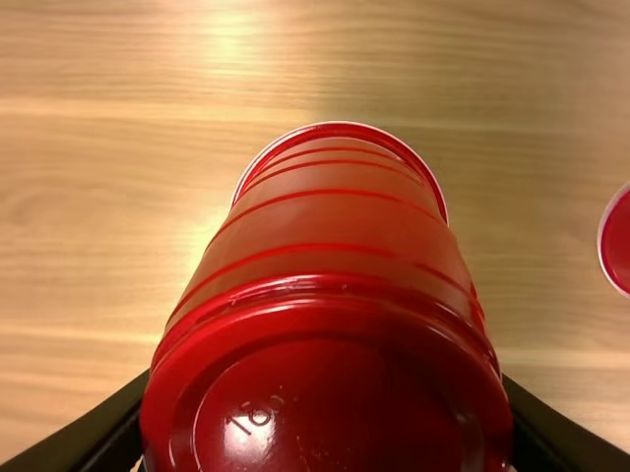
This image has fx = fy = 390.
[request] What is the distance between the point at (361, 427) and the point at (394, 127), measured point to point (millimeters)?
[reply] The distance is about 224 mm.
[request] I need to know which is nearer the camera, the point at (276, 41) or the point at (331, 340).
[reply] The point at (331, 340) is closest.
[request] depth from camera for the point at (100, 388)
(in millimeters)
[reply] Roughly 290 mm from the viewpoint.
